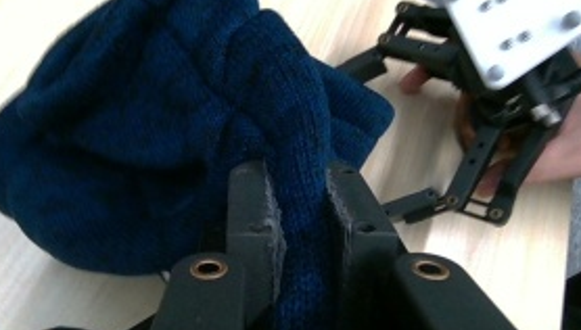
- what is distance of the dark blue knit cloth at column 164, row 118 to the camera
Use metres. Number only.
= 0.150
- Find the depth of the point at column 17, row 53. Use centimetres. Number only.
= 27.4
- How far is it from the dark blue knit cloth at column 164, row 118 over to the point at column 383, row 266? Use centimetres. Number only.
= 9.7
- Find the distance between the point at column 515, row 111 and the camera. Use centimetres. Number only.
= 24.4
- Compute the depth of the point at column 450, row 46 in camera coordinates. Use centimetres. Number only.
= 27.7
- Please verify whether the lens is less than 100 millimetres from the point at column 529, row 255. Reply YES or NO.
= NO
